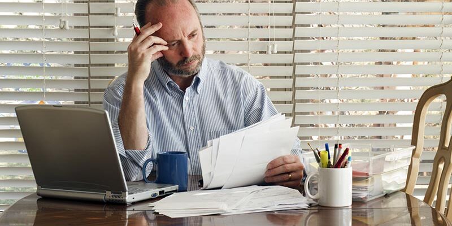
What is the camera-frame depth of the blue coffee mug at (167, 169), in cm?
263.1
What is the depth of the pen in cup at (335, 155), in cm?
245.0
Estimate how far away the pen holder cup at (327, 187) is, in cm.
242.1
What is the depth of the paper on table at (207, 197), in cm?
246.2
